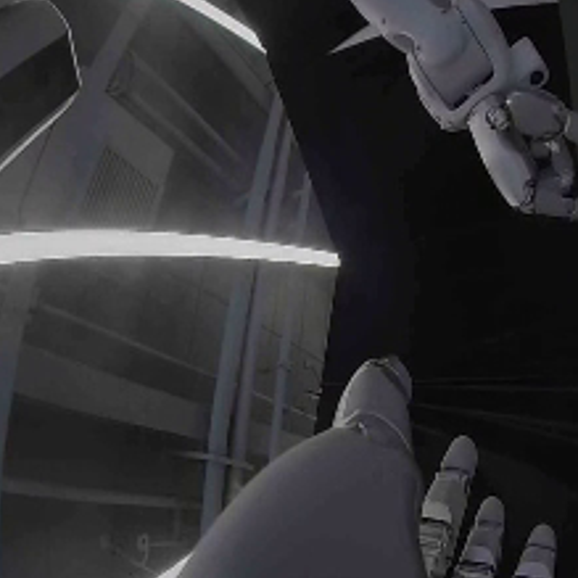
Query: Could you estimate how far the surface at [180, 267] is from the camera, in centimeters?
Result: 251.4 centimeters
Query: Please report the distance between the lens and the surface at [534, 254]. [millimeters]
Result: 1097 millimeters
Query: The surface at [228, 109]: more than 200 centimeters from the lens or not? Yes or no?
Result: yes
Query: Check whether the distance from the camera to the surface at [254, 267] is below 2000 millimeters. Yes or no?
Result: no
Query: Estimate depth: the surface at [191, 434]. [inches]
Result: 88.6 inches
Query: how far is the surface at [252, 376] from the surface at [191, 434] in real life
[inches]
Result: 19.9 inches
